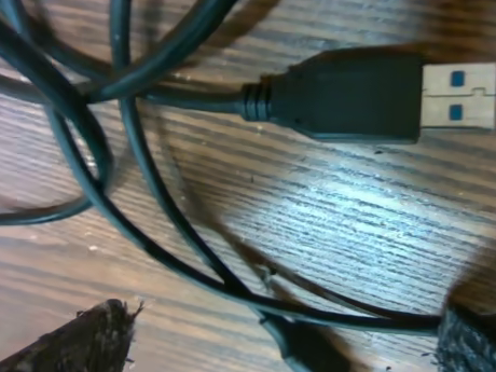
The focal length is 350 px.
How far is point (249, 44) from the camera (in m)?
0.075
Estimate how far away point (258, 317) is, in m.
0.124
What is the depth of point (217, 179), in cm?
9.7
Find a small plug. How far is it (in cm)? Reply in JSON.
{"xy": [310, 355], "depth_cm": 11.4}
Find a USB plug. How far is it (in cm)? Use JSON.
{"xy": [381, 96], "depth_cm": 6.4}
